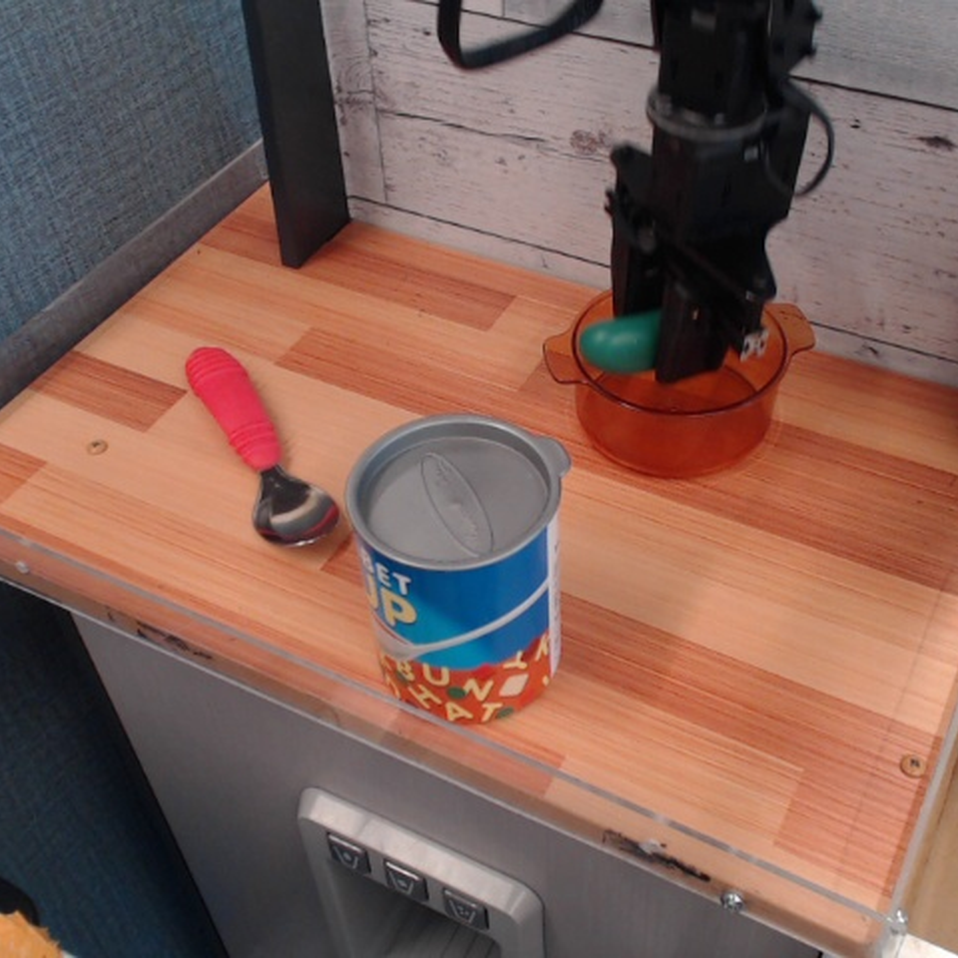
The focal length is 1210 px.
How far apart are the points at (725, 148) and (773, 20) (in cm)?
4.9
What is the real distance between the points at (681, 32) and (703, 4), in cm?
1.1
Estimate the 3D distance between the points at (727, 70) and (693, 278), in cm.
8.2
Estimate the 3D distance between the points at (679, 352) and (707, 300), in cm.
2.5
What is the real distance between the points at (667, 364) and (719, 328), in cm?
3.3
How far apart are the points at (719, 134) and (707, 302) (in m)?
0.062
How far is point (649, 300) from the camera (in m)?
0.485
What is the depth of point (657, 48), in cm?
40.6
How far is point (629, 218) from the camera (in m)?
0.463
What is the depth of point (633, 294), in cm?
47.9
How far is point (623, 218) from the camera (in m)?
0.463
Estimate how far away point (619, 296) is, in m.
0.482
